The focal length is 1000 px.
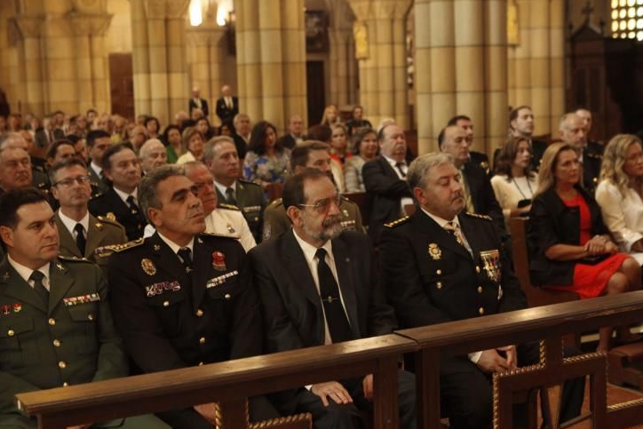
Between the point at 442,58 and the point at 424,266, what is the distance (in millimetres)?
4728

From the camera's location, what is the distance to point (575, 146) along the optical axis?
8.22 meters

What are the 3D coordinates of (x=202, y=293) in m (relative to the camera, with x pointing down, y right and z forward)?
(0.31, -0.48, 3.96)

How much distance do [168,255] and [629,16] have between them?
62.6 ft

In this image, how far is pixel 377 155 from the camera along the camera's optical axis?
27.8ft

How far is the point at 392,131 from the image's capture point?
7.41 m

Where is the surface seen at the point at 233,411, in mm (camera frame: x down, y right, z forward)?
(535, -240, 2699)

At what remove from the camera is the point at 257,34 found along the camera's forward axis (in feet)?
44.1

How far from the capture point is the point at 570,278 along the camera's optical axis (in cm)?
576

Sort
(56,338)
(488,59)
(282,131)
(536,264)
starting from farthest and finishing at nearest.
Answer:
(282,131)
(488,59)
(536,264)
(56,338)

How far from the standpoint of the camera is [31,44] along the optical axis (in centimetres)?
2103

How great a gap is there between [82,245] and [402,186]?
8.19 ft

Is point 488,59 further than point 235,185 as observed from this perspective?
Yes

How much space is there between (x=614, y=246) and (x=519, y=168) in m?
1.81

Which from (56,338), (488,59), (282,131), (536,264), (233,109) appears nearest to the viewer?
(56,338)

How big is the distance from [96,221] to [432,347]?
289 cm

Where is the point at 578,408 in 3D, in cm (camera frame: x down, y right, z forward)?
(79, 105, 406)

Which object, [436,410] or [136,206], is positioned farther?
[136,206]

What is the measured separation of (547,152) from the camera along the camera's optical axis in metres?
5.93

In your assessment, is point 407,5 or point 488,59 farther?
point 407,5

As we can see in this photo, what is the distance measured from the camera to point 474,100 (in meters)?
8.89

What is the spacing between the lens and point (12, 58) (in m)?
22.7

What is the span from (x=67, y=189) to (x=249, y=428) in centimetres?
291
